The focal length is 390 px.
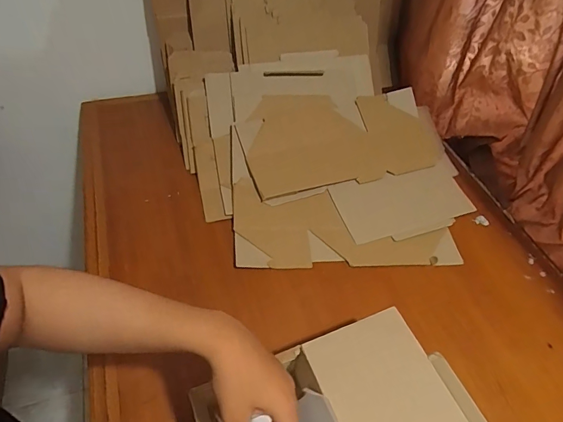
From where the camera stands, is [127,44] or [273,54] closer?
[273,54]

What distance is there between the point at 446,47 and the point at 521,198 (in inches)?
14.37

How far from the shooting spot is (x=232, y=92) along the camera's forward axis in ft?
2.580

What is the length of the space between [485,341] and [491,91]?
554 millimetres

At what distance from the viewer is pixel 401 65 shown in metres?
1.079

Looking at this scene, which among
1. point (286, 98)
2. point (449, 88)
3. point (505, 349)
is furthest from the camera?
point (449, 88)

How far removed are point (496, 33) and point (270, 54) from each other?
0.446 m

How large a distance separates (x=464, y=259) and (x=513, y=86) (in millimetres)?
387

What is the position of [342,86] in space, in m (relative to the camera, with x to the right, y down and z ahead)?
(0.131, -0.267, 0.828)

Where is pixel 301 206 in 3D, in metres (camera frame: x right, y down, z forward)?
(0.037, -0.009, 0.720)

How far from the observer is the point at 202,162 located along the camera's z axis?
0.760 metres

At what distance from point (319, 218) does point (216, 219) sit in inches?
7.37

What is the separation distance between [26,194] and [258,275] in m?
0.790

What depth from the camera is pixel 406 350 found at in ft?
1.533

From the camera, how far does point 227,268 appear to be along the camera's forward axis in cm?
64.4

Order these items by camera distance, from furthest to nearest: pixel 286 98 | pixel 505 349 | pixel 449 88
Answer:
pixel 449 88
pixel 286 98
pixel 505 349

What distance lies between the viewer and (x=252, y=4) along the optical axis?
30.86 inches

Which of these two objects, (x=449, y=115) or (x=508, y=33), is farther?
(x=449, y=115)

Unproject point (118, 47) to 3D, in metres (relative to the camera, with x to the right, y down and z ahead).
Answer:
(-0.418, -0.418, 0.989)

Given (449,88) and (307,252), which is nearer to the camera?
(307,252)

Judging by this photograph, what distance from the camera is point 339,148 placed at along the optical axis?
78.0 centimetres

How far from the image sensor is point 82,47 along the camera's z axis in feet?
3.299

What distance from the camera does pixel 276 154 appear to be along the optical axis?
0.753m
